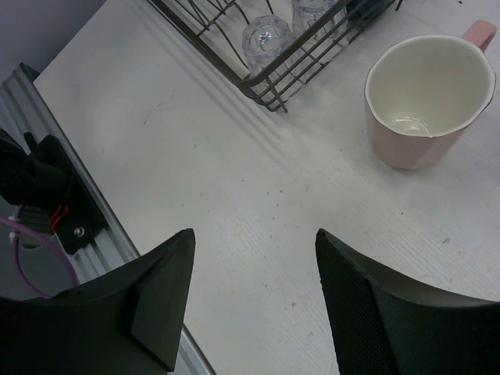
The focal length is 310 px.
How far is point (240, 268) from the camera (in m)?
0.343
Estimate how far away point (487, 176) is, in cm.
28.5
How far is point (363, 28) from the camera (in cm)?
35.8
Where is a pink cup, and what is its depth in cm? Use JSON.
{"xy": [426, 94], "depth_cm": 26.4}
